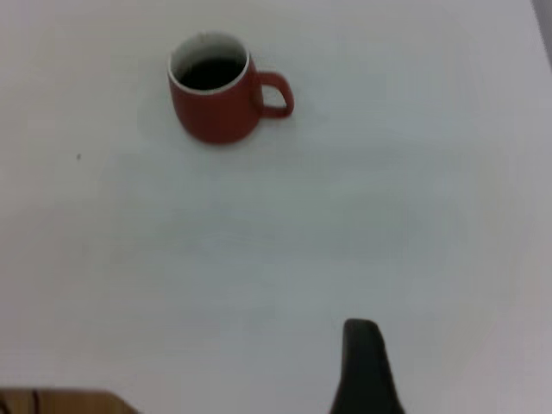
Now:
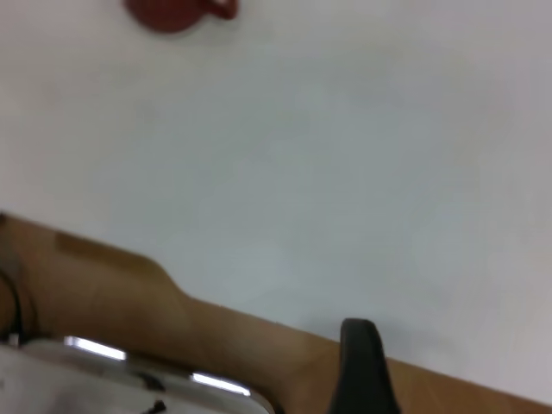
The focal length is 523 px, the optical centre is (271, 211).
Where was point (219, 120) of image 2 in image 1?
[146, 226]
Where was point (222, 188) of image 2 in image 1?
[163, 290]
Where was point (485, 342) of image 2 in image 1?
[480, 372]
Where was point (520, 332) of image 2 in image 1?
[511, 350]
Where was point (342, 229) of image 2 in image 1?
[298, 297]
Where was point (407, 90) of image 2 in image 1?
[319, 154]
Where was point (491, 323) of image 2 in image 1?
[478, 349]
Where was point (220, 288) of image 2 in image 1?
[183, 398]
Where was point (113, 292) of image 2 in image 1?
out of view
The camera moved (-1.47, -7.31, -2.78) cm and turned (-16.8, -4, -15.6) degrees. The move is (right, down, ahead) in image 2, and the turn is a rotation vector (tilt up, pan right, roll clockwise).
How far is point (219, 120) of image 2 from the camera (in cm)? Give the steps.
In image 1: (146, 226)
Lens distortion: small
Corrected for the turn = (146, 226) rotated by (16.8, 4, 15.6) degrees = (201, 41)
Shift in y = 41 - 120 = -79 px
Pixels from centre = 41 - 211 = -170 px
Depth = (focal length * move down - pixels from centre * move ahead) / shift = (523 * (-7.31) - (-170) * (-2.78)) / (-79) = (-3823.13 - 472.6) / (-79) = -4295.73 / (-79) = 54.4 cm
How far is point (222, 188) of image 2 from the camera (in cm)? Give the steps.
In image 1: (163, 290)
Lens distortion: small
Corrected for the turn = (163, 290) rotated by (16.8, 4, 15.6) degrees = (204, 110)
Shift in y = 110 - 188 = -78 px
Pixels from centre = 110 - 211 = -101 px
Depth = (focal length * move down - pixels from centre * move ahead) / shift = (523 * (-7.31) - (-101) * (-2.78)) / (-78) = (-3823.13 - 280.78) / (-78) = -4103.91 / (-78) = 52.6 cm
